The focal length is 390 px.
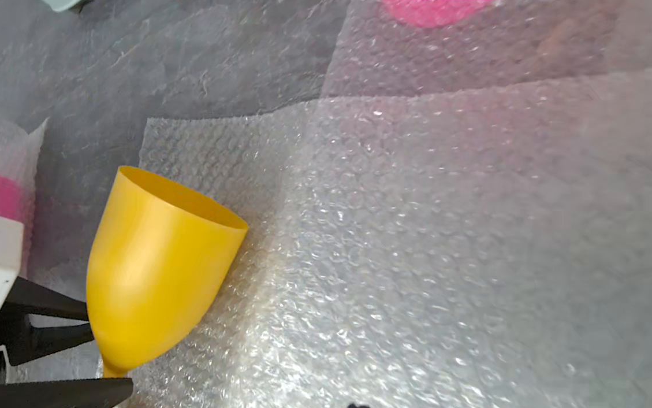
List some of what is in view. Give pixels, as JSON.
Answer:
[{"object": "yellow wine glass", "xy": [152, 267]}]

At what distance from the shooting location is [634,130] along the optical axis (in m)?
0.190

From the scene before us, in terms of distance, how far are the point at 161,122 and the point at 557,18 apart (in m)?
0.268

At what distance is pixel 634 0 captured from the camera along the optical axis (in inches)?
7.96

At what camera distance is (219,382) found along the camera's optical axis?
23.2 centimetres

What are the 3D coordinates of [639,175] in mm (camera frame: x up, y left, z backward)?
(11, -121, -185)

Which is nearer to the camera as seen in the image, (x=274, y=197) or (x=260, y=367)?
(x=260, y=367)

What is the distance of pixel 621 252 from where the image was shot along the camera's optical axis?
0.181 metres

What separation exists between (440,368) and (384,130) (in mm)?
117

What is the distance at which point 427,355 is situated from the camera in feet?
0.640

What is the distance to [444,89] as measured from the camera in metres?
0.224

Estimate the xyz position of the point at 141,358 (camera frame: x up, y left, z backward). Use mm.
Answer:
(-85, 109, -211)

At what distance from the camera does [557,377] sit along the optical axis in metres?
0.177

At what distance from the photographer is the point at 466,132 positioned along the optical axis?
0.214 metres

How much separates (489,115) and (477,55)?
0.107ft

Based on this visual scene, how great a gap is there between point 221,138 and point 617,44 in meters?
0.218

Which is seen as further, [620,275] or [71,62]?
[71,62]

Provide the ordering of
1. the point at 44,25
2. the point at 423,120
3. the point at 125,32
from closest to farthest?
the point at 423,120 < the point at 125,32 < the point at 44,25
